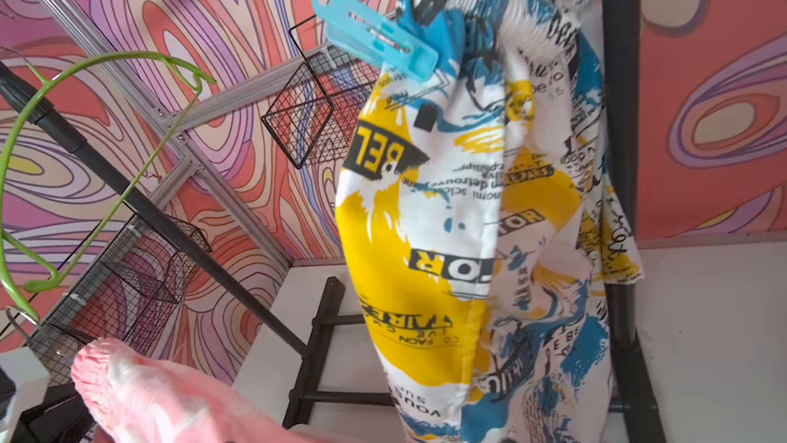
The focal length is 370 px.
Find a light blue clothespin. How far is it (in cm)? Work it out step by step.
Location: (372, 38)
Opposite edges: (312, 0), (430, 76)
Apparent size = sqrt((430 - 312)**2 + (76 - 0)**2) = 140 px
True size ~ 5.5 cm
Distance from the camera = focal length * true size / apparent size = 370 * 5.5 / 140 = 14.5 cm
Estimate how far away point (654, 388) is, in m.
0.492
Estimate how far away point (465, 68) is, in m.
0.158
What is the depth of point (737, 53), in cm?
42.8
